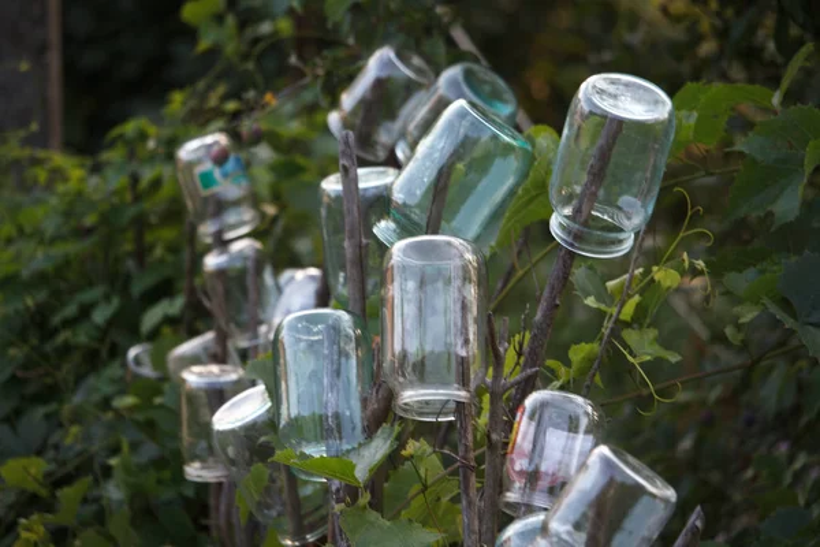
Is the greenish glass jar near <458, 179>'s width bigger than 0.05m?
[A] Yes
[B] No
A
Tell me if the small glass jar near <623, 166> would slide into a 0.04m opening without touching the sides.
[A] No
[B] Yes
A
Before the grasp: does the clear glass jar near <432, 324> fit within a 0.05m grip aperture?
[A] No
[B] Yes
A
How far back from the lens is the small glass jar near <623, 166>?
[A] 0.6m
[B] 1.3m
[C] 2.8m
B
